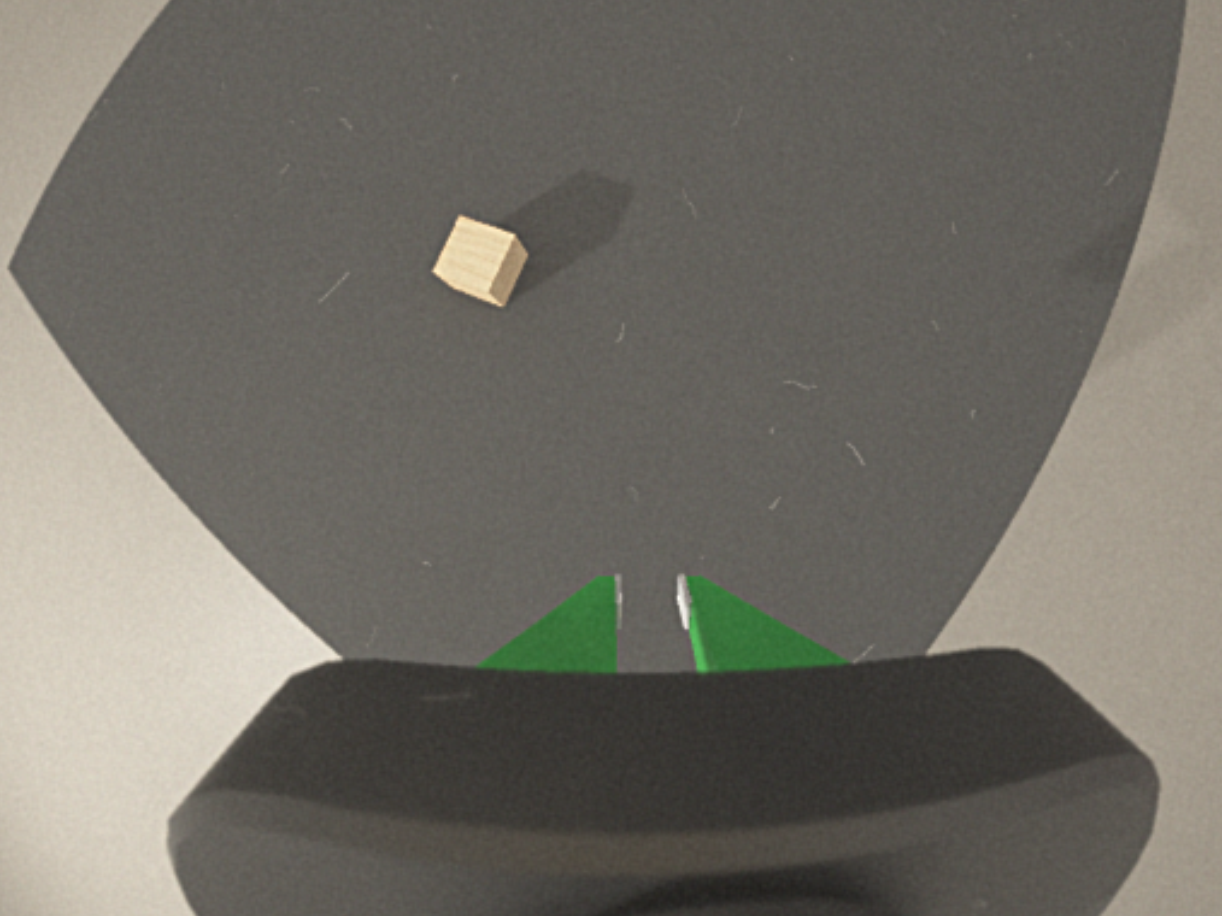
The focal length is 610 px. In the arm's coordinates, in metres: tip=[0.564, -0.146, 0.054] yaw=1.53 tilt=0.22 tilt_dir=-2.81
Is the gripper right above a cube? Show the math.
Cube: at (480, 261)
Where the gripper would land: (653, 531)
Offset right in the picture: about -0.066 m
Offset up in the picture: about 0.104 m
Picture right, in the arm's axes = (cos(yaw), sin(yaw)) = (cos(1.53), sin(1.53)) = (0.041, 0.999)
Picture up, in the arm's axes = (-sin(yaw), cos(yaw)) = (-0.999, 0.041)
Move = offset right * picture right + offset up * picture up = -0.066 * (0.041, 0.999) + 0.104 * (-0.999, 0.041) = (-0.107, -0.062) m
New position = tip + move = (0.564, -0.146) + (-0.107, -0.062) = (0.457, -0.208) m
Length of the move = sqrt((-0.107)^2 + (-0.062)^2) = 0.124 m
Lined up (within 0.02 m)? 0.124 >= 0.02, so no
